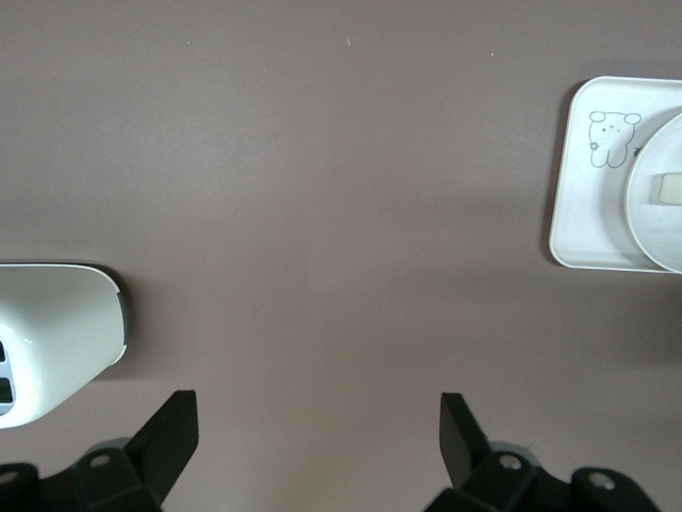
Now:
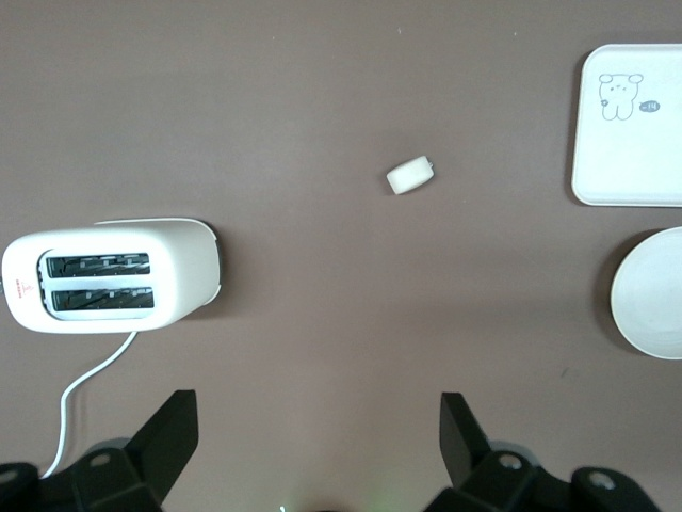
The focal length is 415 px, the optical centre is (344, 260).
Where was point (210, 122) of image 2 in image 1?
[110, 146]
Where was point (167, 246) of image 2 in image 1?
[27, 328]
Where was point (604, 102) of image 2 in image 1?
[594, 146]
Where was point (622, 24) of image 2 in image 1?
[622, 50]
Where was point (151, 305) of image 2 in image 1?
[9, 399]
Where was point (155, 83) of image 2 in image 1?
[35, 93]
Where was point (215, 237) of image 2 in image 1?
[118, 288]
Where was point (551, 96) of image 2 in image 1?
[532, 134]
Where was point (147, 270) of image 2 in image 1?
[4, 353]
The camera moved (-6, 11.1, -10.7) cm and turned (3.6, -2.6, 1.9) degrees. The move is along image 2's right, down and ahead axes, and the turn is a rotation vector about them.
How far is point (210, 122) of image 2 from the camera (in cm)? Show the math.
Match in image 1: (110, 146)
Lens distortion: small
With the camera's turn undone = (110, 146) rotated by (-3.6, 2.6, -1.9) degrees = (134, 183)
Shift in x = 134 - 210 = -76 px
Pixels from centre = 134 - 344 = -210 px
Depth = (focal length * move right - pixels from centre * move ahead) / shift = (415 * (-6) - (-210) * (-10.7)) / (-76) = (-2490 - 2247) / (-76) = -4737 / (-76) = 62.3 cm
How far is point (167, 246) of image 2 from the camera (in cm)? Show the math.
Match in image 1: (27, 328)
Lens distortion: small
With the camera's turn undone = (27, 328) rotated by (-3.6, 2.6, -1.9) degrees = (55, 362)
Shift in y = 362 - 246 = 116 px
Pixels from centre = 362 - 260 = 102 px
Depth = (focal length * move down - pixels from centre * move ahead) / shift = (415 * 11.1 - 102 * (-10.7)) / 116 = (4606.5 - (-1091.4)) / 116 = 5697.9 / 116 = 49.1 cm
